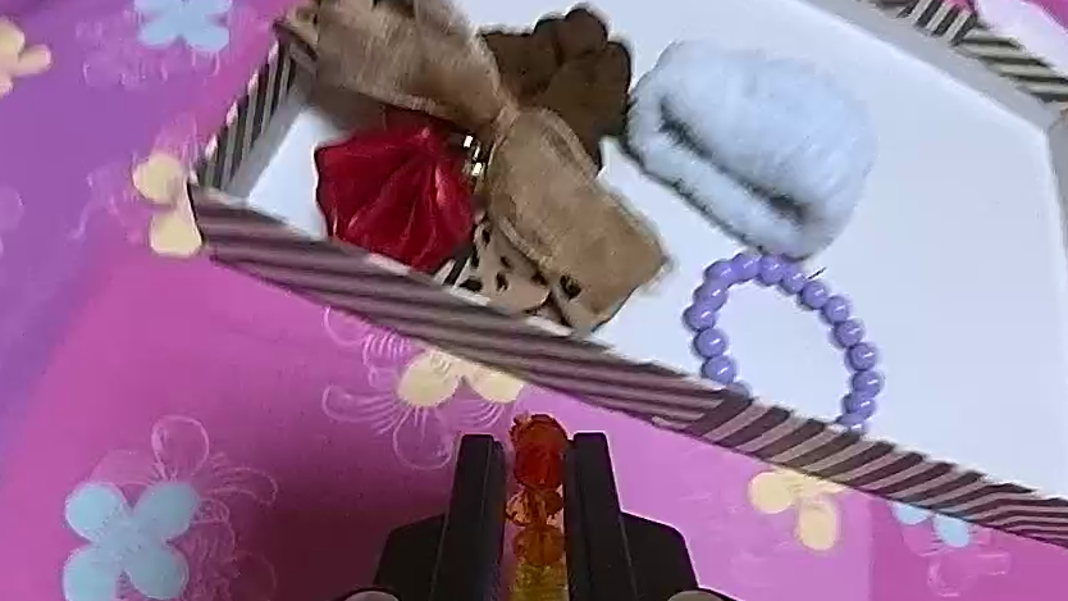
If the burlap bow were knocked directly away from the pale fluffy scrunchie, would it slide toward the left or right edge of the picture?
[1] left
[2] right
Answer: 1
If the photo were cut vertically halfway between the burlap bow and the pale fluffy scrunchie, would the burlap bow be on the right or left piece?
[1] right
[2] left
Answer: 2
